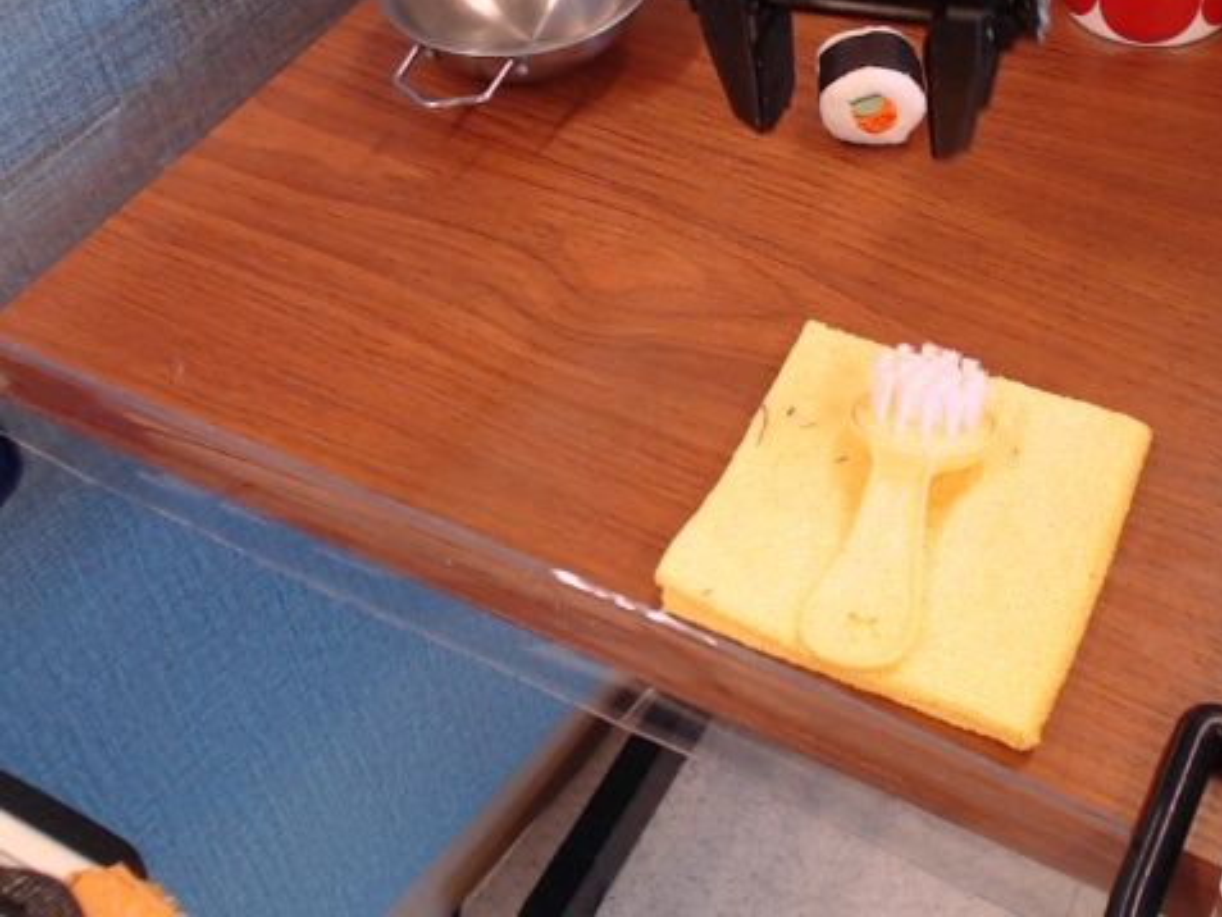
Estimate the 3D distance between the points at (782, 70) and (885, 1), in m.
0.05
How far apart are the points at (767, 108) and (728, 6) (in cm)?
3.9
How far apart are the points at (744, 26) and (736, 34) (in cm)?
0.4
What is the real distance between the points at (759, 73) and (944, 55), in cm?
5.8
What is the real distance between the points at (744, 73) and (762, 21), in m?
0.01
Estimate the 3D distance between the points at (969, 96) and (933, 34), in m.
0.02
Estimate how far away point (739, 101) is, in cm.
42.9
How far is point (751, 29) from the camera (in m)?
0.41
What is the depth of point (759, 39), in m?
0.42
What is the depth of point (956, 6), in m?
0.39
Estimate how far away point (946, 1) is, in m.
0.39
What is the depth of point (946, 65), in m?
0.40
